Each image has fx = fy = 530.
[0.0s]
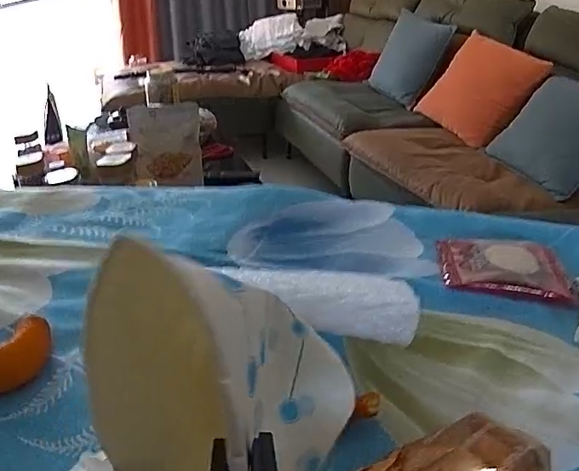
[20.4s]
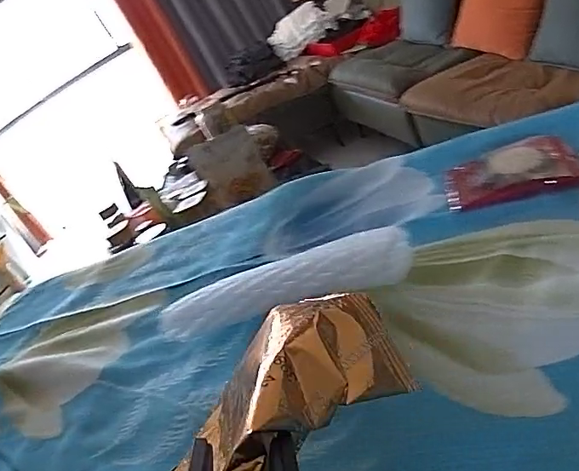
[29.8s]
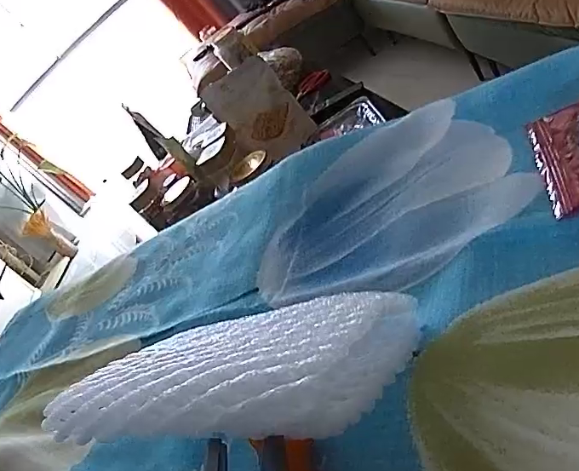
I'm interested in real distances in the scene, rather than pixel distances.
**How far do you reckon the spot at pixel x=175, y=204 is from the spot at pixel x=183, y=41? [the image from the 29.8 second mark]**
approximately 295.8 cm

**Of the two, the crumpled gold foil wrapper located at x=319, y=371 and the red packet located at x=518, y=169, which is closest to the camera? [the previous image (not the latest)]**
the crumpled gold foil wrapper

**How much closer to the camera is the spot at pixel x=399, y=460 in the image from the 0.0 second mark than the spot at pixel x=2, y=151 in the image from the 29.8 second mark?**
298.7 cm

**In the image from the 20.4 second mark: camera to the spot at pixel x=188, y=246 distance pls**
approximately 41.3 cm

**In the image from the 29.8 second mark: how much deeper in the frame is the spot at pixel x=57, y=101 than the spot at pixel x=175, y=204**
approximately 251.4 cm

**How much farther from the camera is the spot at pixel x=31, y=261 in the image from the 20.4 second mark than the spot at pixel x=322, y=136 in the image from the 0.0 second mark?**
143.0 cm

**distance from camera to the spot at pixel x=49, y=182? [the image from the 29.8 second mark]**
approximately 340.4 cm

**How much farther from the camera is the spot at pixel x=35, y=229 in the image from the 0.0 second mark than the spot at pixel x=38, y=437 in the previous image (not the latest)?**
7.2 cm

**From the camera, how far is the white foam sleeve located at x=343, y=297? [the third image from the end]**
approximately 21.1 cm

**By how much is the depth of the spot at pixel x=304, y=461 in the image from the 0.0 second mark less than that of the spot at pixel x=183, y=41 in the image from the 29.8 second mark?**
346.4 cm

